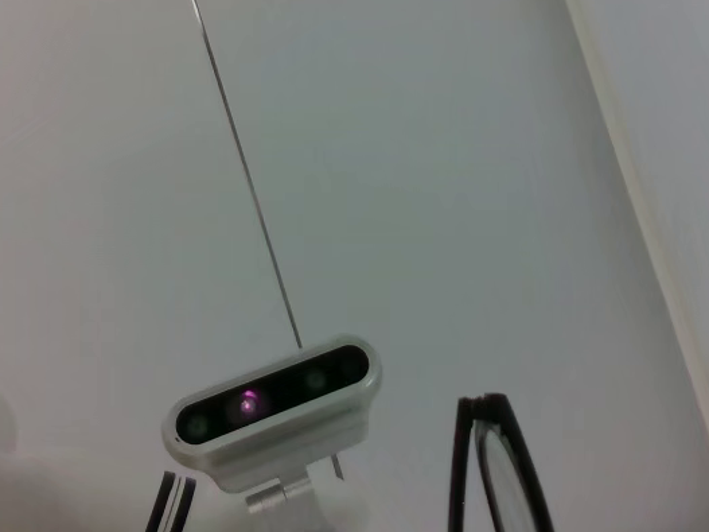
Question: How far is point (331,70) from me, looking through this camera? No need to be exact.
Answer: about 32 in

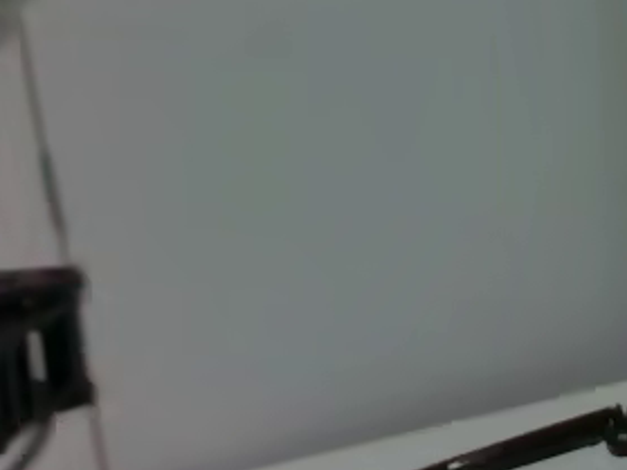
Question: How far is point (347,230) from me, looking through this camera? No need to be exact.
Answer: about 33 in

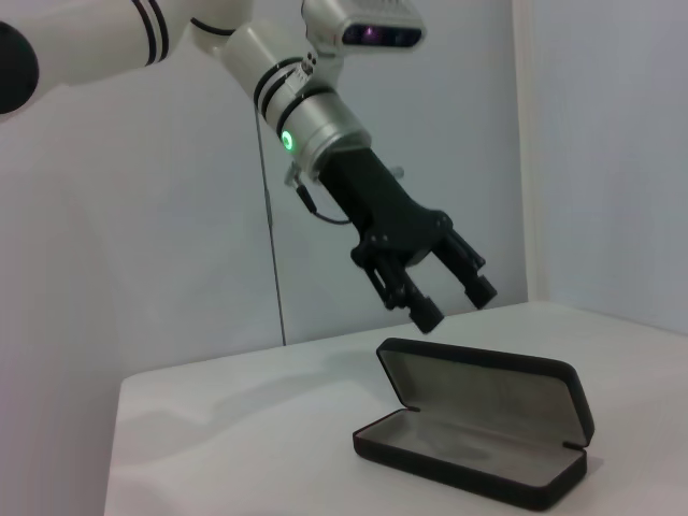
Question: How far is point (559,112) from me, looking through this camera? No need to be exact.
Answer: about 35 in

